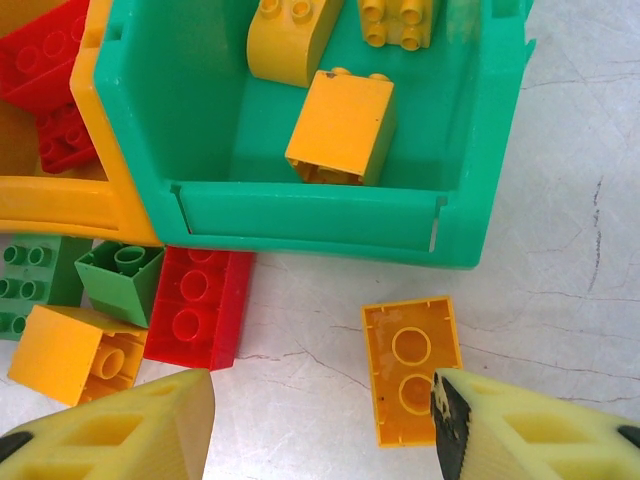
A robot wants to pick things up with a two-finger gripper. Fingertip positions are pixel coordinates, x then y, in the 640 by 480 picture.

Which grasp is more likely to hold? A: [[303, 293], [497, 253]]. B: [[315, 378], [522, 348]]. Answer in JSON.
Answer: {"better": "B", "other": "slips"}

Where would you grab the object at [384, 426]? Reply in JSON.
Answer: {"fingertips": [[344, 371], [489, 358]]}

